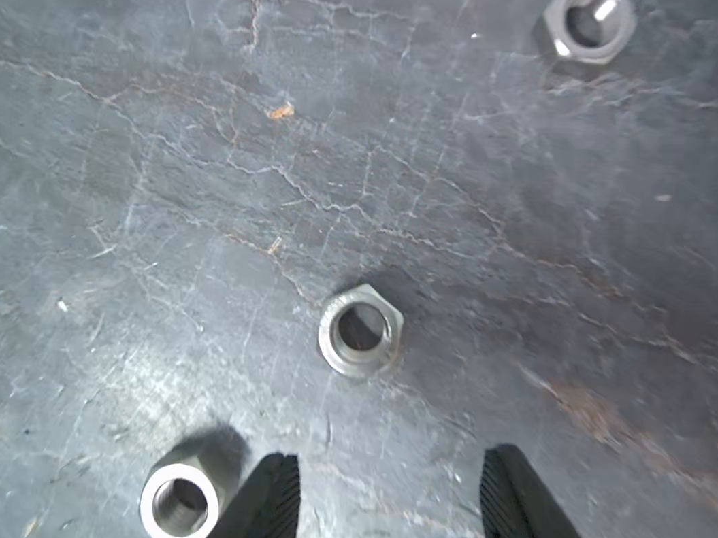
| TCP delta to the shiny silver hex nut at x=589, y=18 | right by 6 centimetres; up by 8 centimetres; forward by 8 centimetres |
